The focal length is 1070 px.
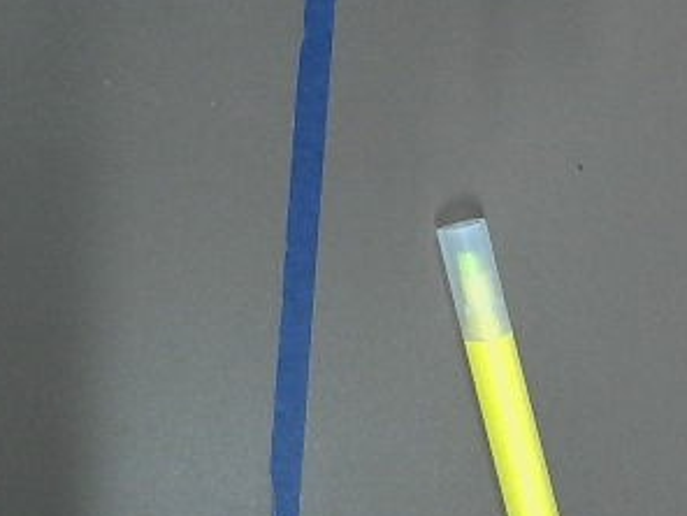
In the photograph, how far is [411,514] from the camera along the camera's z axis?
1.153 feet

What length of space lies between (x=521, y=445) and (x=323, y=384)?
65 mm

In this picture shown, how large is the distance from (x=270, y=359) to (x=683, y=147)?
14.7 cm

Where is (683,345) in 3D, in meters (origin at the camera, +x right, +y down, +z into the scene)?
(0.109, 0.027, 0.353)

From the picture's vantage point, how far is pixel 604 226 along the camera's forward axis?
0.344m

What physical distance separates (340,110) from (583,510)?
0.492ft

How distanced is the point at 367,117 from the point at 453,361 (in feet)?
0.268

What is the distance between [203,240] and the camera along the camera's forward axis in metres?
0.332

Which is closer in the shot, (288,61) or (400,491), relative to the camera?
(288,61)

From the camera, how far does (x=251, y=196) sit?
1.088 ft

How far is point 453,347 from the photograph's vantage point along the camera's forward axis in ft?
1.133

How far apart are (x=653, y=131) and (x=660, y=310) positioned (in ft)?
0.188

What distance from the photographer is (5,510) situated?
33.8cm

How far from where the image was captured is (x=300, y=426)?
344mm

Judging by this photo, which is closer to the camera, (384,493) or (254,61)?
(254,61)

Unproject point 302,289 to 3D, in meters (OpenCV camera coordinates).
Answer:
(-0.013, 0.010, 0.337)

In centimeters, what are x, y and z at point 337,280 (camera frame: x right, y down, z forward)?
(-0.2, 0.7, 33.8)

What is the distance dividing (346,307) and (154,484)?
0.266 feet

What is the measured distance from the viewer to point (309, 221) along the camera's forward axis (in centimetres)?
33.5

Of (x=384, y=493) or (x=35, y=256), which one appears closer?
(x=35, y=256)

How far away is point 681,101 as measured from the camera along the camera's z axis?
1.119 ft
